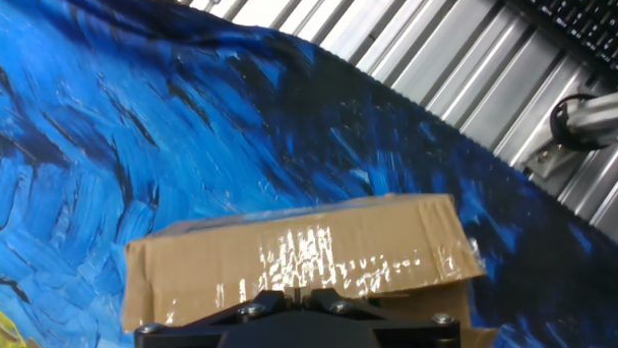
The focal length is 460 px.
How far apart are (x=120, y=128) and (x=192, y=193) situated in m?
0.09

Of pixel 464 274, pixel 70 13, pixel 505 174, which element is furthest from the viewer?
pixel 505 174

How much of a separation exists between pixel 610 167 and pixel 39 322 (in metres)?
0.55

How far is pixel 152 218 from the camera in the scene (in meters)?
0.42

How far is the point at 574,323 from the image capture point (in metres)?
0.44

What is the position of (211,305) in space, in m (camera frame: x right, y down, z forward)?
(-0.054, 0.074, 0.259)

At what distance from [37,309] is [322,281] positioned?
0.29 metres

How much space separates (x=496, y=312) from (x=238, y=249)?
0.930 feet

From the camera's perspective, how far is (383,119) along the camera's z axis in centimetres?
43.6

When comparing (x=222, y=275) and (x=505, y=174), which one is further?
(x=505, y=174)

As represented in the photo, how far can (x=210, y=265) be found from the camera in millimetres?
271

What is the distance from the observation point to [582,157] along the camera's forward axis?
0.45 meters

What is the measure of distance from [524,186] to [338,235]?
24.7cm

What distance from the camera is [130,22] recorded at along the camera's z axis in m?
0.41

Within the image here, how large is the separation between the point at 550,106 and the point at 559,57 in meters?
0.05

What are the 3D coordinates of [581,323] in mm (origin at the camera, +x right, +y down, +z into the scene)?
(259, 142, 442)

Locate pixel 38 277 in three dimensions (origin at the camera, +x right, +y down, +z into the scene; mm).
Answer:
(-239, 91, 408)

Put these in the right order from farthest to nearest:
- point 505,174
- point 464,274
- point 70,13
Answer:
point 505,174
point 70,13
point 464,274

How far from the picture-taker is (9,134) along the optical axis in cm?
41.0

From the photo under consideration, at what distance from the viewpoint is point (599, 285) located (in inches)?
17.49

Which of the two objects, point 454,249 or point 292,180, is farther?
point 292,180

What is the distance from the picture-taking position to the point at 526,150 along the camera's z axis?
44.6cm

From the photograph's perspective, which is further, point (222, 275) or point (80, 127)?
point (80, 127)
